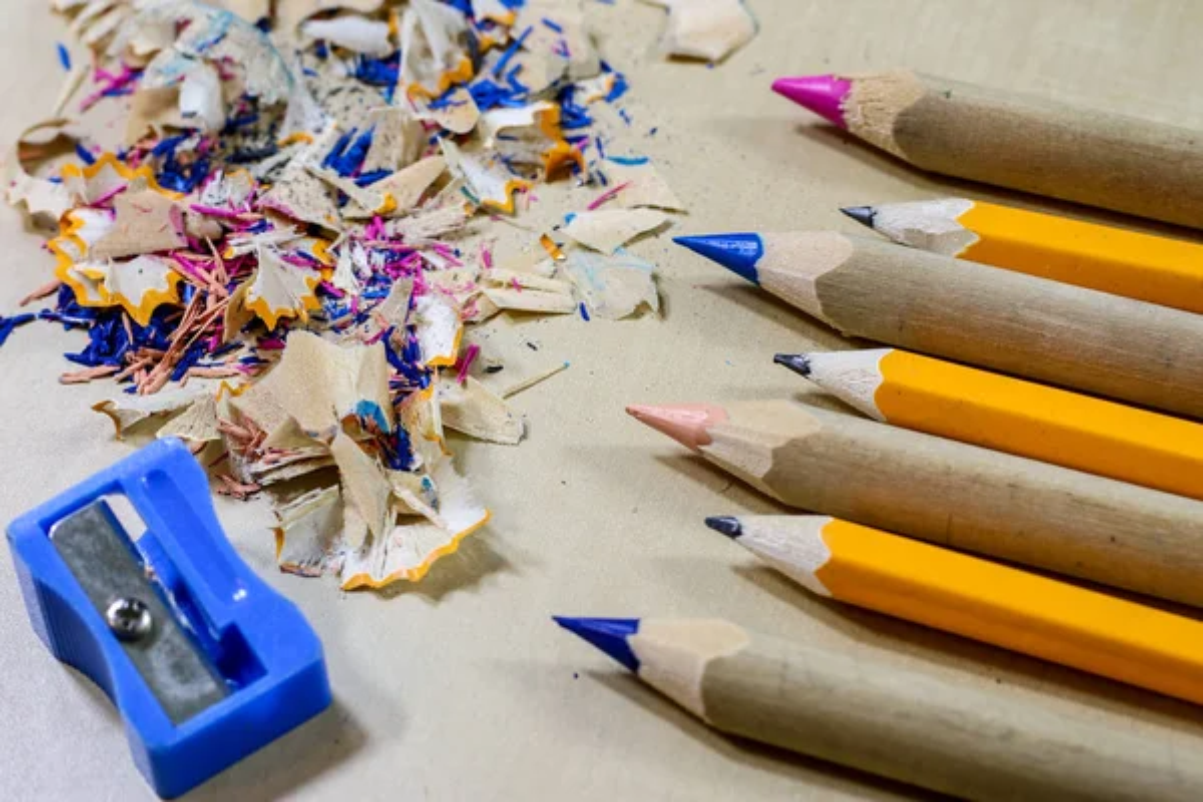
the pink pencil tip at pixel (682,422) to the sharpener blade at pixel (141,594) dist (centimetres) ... 5
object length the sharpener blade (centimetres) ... 2
